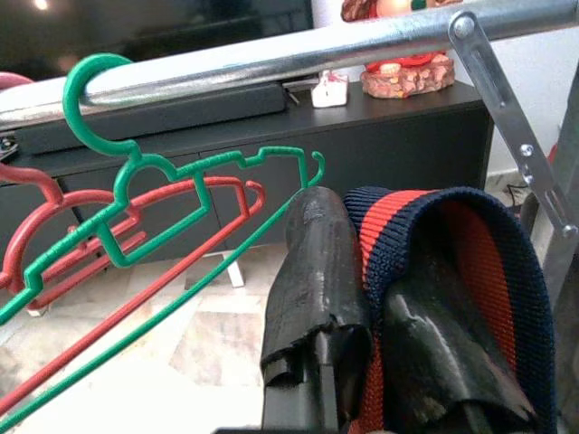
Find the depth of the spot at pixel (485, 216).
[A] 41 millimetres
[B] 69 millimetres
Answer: [B] 69 millimetres
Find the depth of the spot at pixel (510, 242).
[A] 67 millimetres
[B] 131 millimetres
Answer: [A] 67 millimetres
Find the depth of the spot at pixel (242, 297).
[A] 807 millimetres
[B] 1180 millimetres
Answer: [B] 1180 millimetres
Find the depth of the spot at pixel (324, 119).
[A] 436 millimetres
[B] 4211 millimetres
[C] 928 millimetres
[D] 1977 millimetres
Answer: [C] 928 millimetres
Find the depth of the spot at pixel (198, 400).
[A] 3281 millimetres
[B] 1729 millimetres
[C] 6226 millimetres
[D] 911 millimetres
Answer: [D] 911 millimetres
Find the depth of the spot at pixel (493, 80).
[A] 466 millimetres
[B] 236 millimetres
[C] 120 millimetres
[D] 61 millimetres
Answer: [B] 236 millimetres
